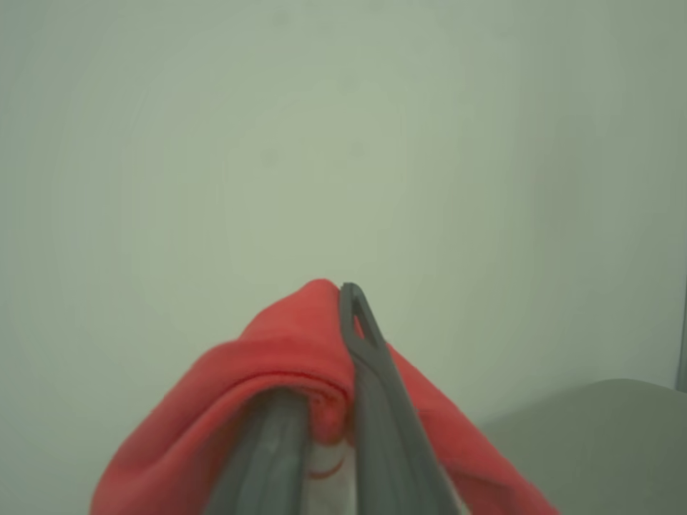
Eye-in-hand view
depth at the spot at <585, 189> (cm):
65.4
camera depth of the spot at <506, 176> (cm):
59.3
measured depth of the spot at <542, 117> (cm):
60.3
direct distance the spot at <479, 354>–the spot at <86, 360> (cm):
59.5
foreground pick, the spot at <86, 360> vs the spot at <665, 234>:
spot at <86, 360>
